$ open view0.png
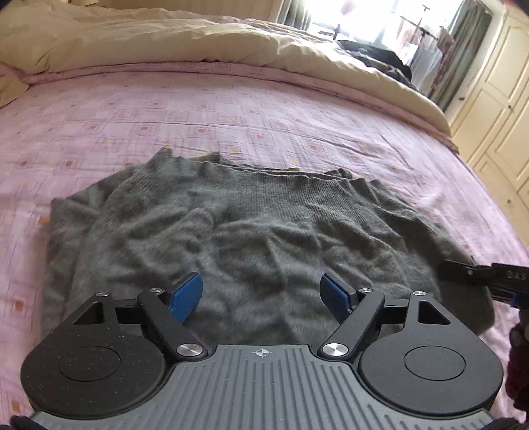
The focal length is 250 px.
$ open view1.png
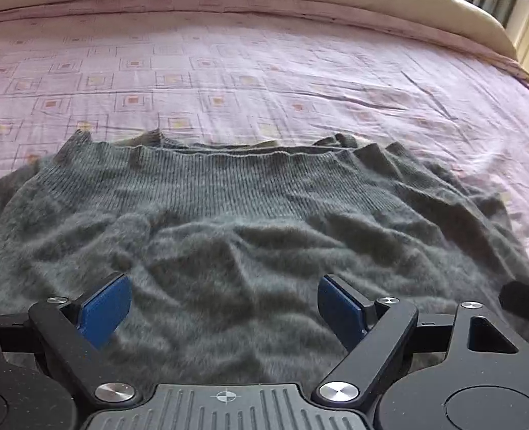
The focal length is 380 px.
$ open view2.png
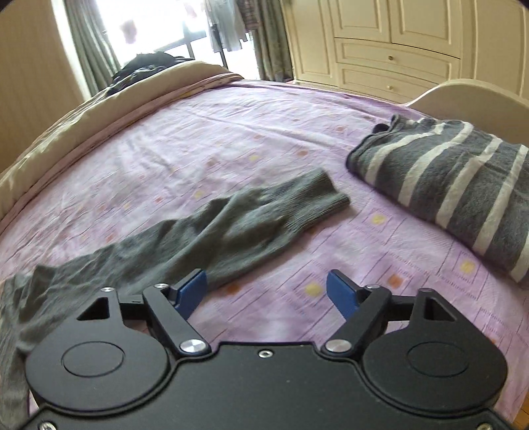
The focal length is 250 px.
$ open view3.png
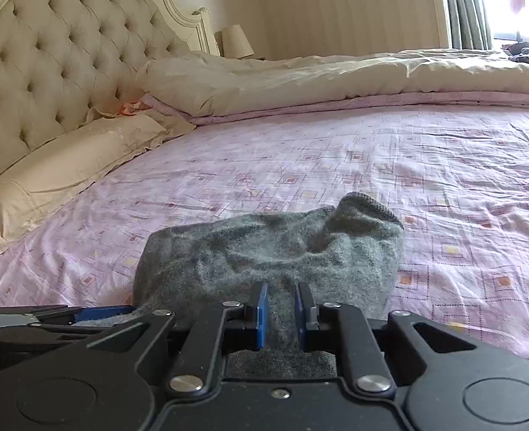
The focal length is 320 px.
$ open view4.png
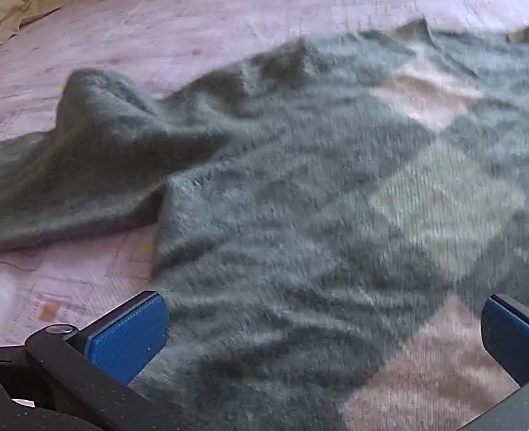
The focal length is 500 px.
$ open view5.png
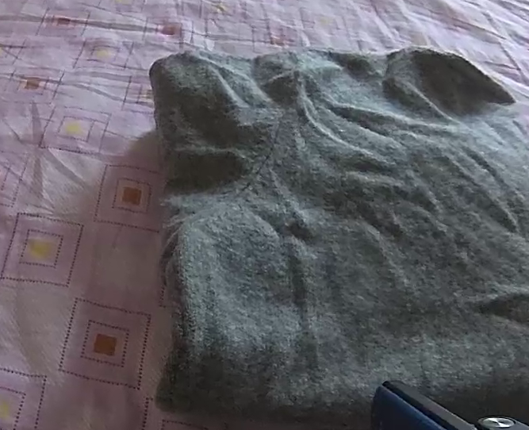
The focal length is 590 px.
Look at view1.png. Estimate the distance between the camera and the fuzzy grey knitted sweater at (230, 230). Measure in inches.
9 inches

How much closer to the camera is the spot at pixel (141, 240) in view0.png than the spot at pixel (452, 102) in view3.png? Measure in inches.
19 inches

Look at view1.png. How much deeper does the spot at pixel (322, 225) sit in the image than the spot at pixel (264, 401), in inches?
7 inches

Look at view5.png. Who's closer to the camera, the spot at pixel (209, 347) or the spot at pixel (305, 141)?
the spot at pixel (209, 347)

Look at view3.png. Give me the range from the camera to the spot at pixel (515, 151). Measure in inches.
14 inches

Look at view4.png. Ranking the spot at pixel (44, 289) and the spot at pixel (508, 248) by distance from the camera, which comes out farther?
the spot at pixel (44, 289)

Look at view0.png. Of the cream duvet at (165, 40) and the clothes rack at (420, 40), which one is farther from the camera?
the clothes rack

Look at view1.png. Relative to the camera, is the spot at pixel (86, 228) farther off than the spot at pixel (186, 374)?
yes

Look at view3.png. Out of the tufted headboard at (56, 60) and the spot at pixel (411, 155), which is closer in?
the spot at pixel (411, 155)

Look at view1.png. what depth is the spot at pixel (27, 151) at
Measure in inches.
10 inches

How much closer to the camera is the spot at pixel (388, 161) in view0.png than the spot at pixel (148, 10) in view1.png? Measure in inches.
4 inches

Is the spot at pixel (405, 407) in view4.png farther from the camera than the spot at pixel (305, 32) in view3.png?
no

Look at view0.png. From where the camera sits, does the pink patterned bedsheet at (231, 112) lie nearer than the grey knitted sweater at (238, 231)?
no

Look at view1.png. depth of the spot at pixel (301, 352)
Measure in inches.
7 inches

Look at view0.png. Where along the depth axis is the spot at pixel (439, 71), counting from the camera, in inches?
60 inches

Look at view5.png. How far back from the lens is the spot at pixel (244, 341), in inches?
8 inches

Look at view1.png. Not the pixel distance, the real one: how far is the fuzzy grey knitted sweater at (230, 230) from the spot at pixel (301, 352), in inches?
3 inches

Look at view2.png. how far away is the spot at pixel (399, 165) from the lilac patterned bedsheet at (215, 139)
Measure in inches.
11 inches

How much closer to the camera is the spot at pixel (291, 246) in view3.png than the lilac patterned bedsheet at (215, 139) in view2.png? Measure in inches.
5 inches

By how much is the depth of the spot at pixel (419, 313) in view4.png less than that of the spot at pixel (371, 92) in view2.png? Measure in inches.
48 inches

